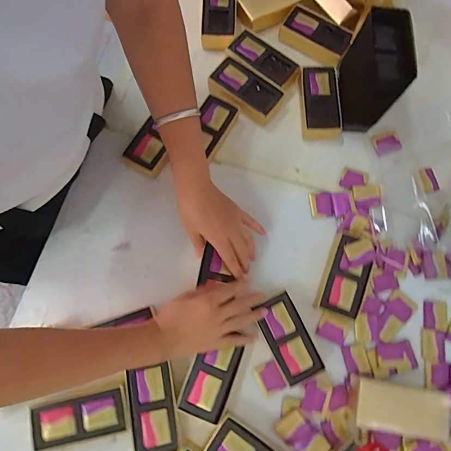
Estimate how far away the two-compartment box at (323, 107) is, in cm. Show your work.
Edge pixels: (318, 66), (322, 139)
Physical size ≈ 11.7 cm
Size in the image = √((322 - 318)² + (139 - 66)²) = 73 px
Focal length ≈ 350 px
Depth = focal length · physical size / size in the image = 350 · 11.7 / 73 = 56.1 cm
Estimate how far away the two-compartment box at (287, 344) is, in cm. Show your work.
Edge pixels: (267, 299), (307, 378)
Physical size ≈ 11.9 cm
Size in the image = √((307 - 267)² + (378 - 299)²) = 89 px
Depth = focal length · physical size / size in the image = 350 · 11.9 / 89 = 46.8 cm
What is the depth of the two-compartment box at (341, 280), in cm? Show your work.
Edge pixels: (358, 237), (334, 313)
Physical size ≈ 11.1 cm
Size in the image = √((358 - 334)² + (313 - 237)²) = 80 px
Depth = focal length · physical size / size in the image = 350 · 11.1 / 80 = 48.6 cm
